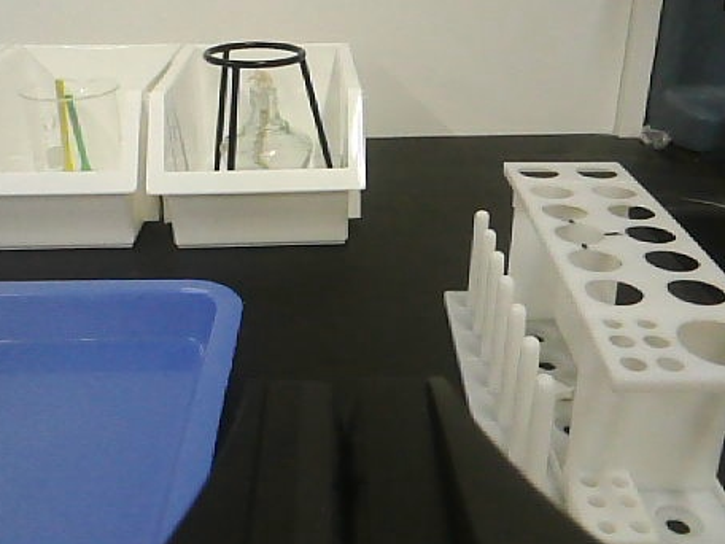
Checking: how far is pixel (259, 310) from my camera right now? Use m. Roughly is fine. The camera is 0.51 meters from pixel (259, 310).
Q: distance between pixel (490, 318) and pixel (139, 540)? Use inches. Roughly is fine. It's about 8 inches.
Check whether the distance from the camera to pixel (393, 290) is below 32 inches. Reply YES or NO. YES
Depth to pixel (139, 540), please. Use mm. 338 millimeters.
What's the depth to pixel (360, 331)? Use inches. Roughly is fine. Close to 19 inches.
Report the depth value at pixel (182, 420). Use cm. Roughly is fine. I'd estimate 41 centimeters.
